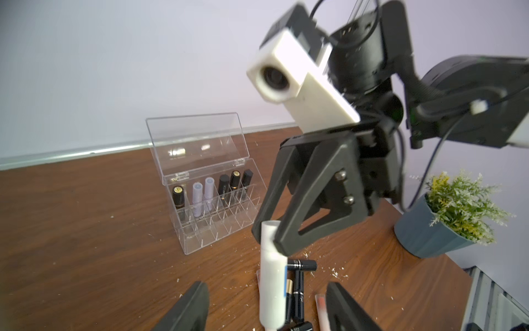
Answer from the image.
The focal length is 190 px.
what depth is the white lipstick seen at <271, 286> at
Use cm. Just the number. 12.4
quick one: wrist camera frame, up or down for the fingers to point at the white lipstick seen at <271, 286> down
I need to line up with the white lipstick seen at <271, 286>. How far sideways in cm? 0.4 right
